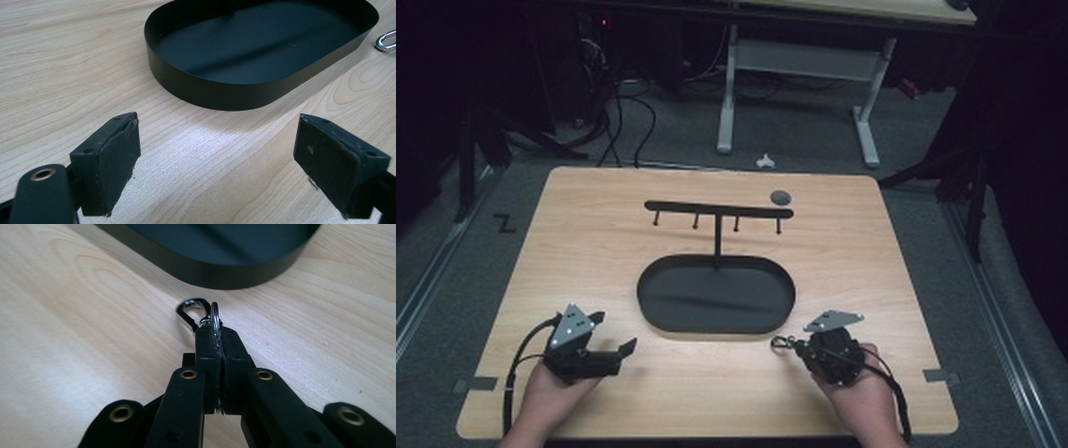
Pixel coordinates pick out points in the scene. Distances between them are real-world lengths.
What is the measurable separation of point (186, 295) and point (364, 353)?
0.436 ft

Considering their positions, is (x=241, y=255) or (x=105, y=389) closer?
(x=105, y=389)

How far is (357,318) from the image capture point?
0.150 m

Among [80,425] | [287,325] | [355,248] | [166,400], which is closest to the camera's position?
[166,400]

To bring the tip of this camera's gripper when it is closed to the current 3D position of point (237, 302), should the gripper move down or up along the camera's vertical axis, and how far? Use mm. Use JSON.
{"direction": "up", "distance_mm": 31}

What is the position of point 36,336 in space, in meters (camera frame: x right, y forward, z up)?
(-0.115, 0.143, 0.000)

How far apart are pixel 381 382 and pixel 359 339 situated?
30 millimetres

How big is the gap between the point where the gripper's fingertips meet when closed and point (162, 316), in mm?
54

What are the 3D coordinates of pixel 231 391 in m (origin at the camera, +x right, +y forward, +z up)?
(0.013, 0.082, -0.022)

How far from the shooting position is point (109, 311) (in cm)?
15.0

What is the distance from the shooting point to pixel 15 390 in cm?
13.0

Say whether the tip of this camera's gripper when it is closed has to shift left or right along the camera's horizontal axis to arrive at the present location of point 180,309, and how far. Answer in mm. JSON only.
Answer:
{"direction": "left", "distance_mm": 21}

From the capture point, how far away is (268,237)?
172 mm

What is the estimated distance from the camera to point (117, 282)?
158mm

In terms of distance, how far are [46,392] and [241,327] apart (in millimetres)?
137

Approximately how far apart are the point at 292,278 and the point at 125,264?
0.134 meters

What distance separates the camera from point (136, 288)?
15.7 centimetres

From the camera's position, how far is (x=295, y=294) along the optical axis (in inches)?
6.15

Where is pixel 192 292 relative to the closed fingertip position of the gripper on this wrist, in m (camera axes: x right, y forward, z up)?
(-0.012, 0.043, 0.040)

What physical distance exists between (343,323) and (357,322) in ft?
0.035

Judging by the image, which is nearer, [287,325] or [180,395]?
[180,395]

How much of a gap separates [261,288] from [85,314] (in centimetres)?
13.5

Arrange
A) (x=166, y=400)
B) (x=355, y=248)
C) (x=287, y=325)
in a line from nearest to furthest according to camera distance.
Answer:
1. (x=166, y=400)
2. (x=287, y=325)
3. (x=355, y=248)

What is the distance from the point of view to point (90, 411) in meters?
0.126

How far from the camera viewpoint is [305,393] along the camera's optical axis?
131 millimetres

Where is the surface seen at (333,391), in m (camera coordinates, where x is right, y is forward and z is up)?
(0.088, 0.132, -0.036)

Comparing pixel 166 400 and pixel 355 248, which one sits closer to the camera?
pixel 166 400
